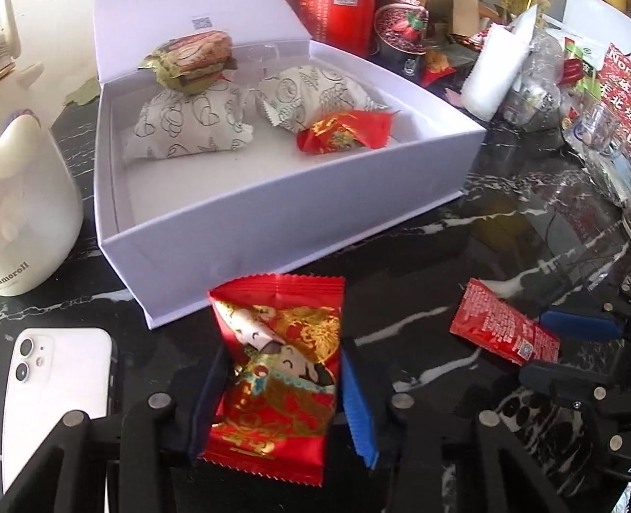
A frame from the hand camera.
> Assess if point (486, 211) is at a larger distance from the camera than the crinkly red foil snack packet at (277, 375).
Yes.
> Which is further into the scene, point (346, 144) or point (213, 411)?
Point (346, 144).
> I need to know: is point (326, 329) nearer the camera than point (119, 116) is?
Yes.
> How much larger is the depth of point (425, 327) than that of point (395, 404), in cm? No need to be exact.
About 7cm.
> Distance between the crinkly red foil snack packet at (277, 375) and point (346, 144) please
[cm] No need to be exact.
About 17cm.
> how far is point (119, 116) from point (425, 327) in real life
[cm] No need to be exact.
About 30cm.
